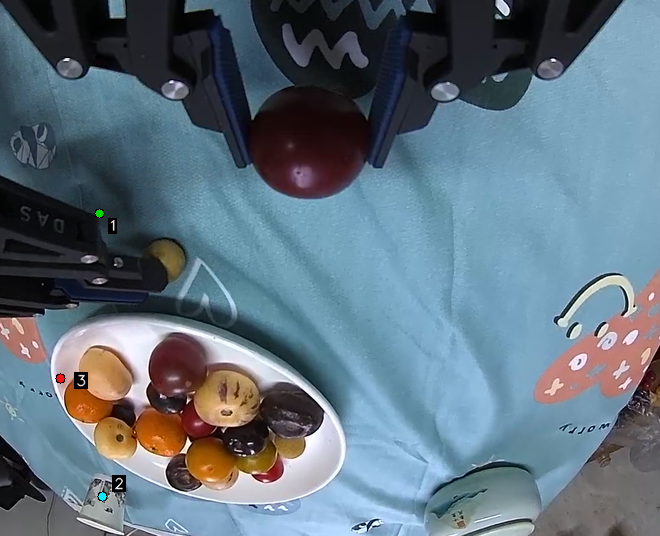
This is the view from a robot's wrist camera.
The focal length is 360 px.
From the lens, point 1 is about 7.6 in away.
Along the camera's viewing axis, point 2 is 13.7 in out.
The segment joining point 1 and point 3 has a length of 6.1 in.
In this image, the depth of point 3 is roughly 9.1 in.
